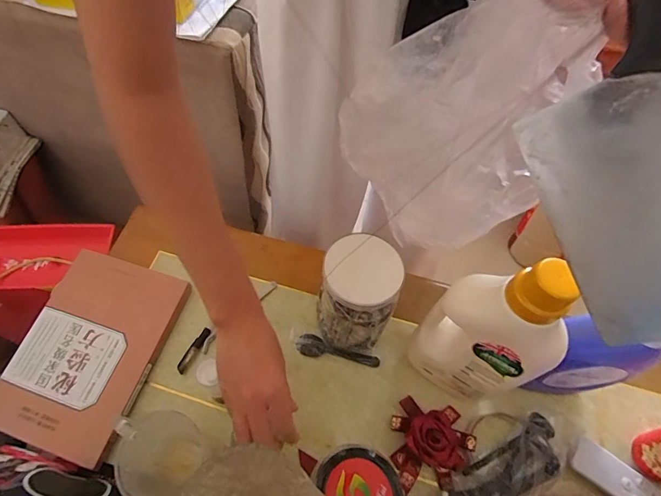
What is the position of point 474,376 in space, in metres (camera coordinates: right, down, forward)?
(0.145, 0.132, 0.428)

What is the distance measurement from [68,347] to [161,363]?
0.117 m

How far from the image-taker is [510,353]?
1.199ft

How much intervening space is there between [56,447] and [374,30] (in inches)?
21.54

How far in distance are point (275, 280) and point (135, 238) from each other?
0.756 feet

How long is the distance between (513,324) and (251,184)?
1.767 feet

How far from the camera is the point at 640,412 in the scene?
50.6 cm

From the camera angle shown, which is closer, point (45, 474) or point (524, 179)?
point (524, 179)

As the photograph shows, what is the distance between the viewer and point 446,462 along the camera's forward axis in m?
0.427

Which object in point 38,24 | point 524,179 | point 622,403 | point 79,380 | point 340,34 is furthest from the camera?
point 38,24

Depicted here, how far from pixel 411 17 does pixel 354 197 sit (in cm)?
30.5

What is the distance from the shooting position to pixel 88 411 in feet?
1.423

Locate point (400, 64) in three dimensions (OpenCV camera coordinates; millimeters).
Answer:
(49, -134, 299)

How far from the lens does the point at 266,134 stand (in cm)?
70.4

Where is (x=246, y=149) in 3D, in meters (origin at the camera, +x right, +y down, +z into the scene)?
(-0.144, -0.167, 0.662)

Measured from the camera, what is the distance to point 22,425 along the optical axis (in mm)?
416

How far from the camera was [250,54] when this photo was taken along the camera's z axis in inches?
22.21

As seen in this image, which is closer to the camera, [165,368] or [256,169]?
[165,368]

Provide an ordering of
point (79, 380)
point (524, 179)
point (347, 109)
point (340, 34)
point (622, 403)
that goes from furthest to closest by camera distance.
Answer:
point (622, 403), point (79, 380), point (340, 34), point (347, 109), point (524, 179)

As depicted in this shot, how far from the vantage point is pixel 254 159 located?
706 millimetres

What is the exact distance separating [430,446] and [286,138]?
40.9 cm

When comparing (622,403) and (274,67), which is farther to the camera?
(622,403)

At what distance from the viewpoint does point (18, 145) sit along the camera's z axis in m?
0.755
